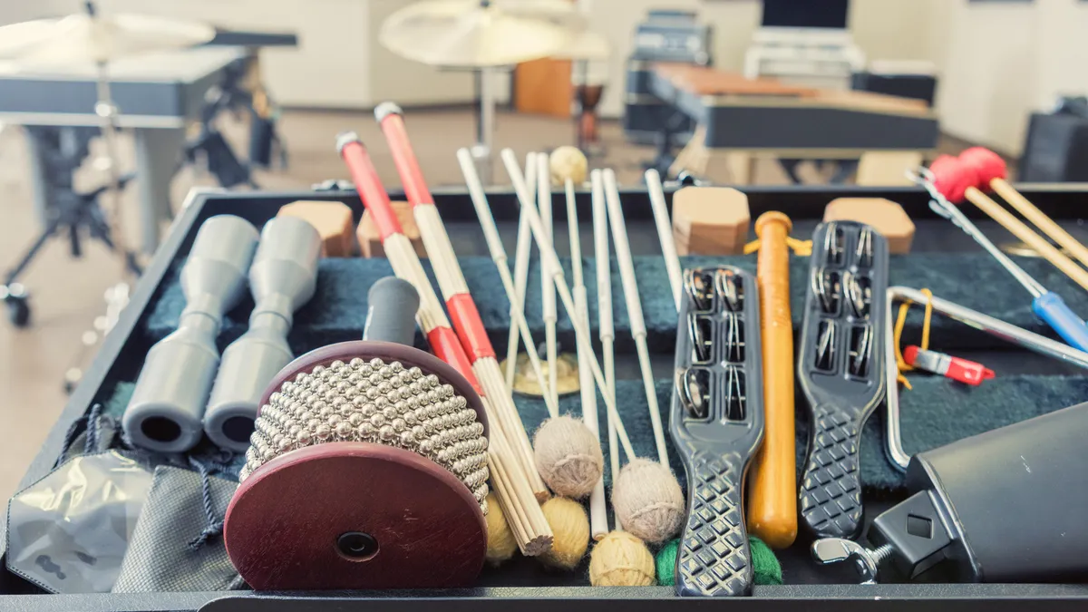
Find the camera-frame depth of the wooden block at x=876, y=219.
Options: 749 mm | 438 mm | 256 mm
749 mm
